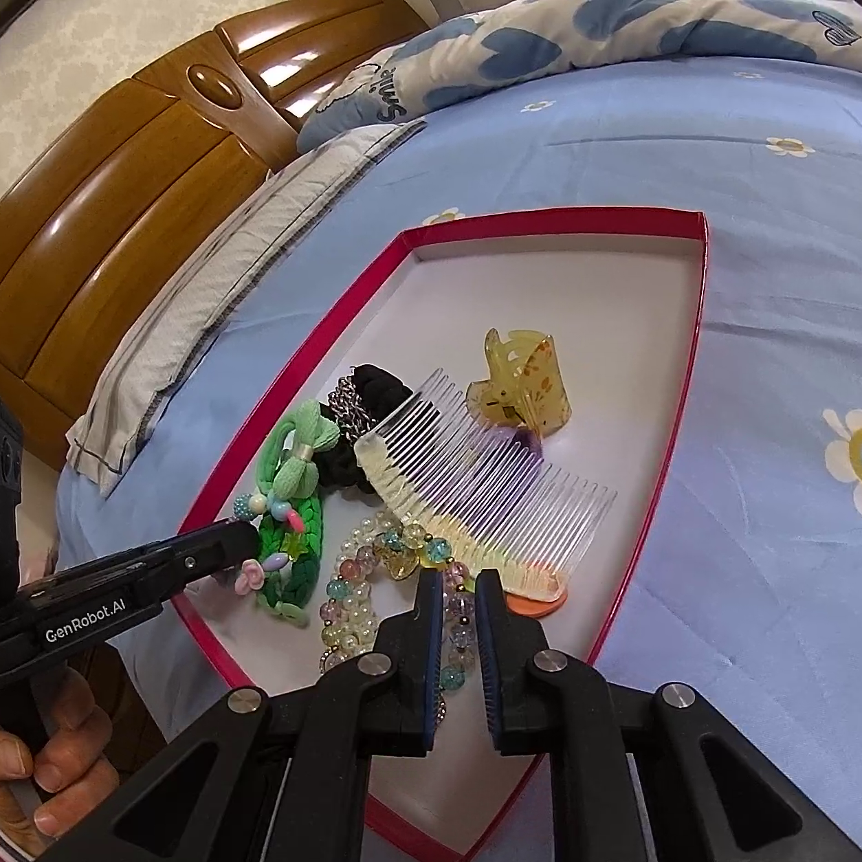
Operator: Along whichever side is longest, how long is the comb at (x=454, y=473) (mm)? Number only.
Robot: 82
Operator: The red-rimmed white tray at (x=610, y=280) or the comb at (x=454, y=473): which one is nearer the camera?
Robot: comb
